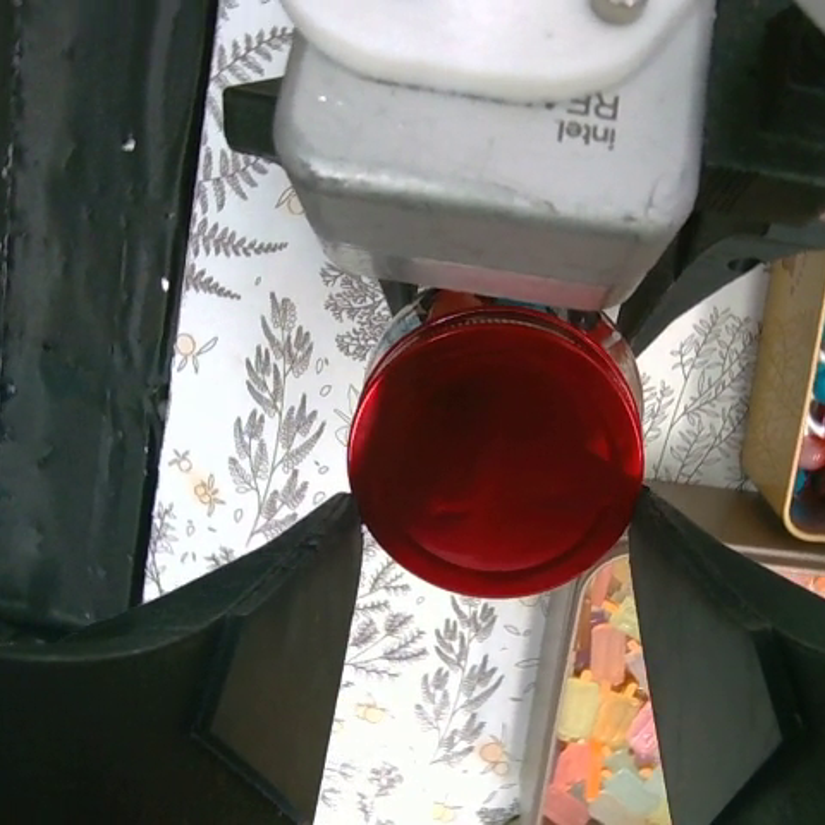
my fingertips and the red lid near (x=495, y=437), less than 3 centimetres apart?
yes
